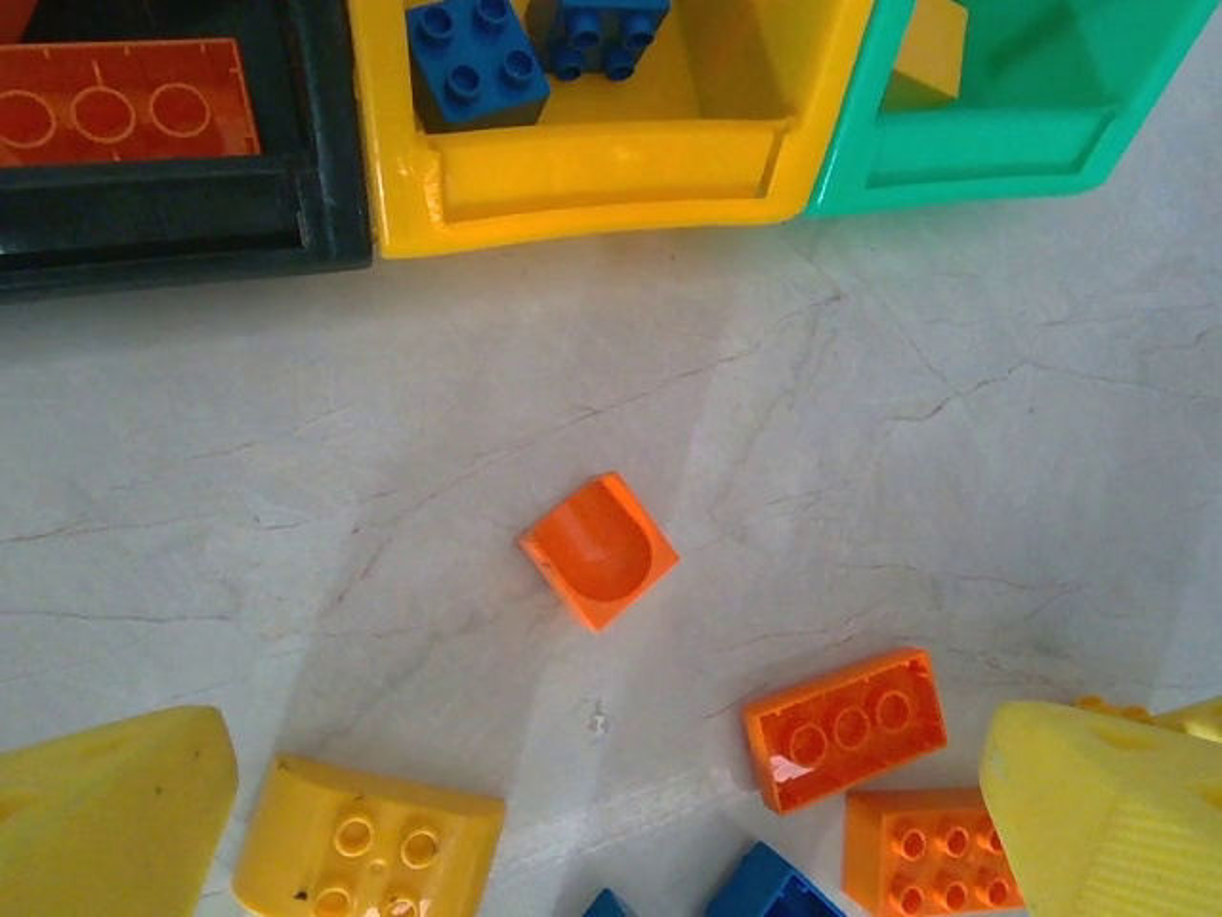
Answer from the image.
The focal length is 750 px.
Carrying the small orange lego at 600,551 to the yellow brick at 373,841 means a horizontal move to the left in the frame.
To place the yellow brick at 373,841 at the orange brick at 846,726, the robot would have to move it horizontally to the right in the image.
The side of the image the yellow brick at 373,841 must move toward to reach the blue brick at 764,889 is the right.
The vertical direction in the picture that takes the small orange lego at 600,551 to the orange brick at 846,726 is down.
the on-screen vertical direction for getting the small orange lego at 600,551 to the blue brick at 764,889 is down
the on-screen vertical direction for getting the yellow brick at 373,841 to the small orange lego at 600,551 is up
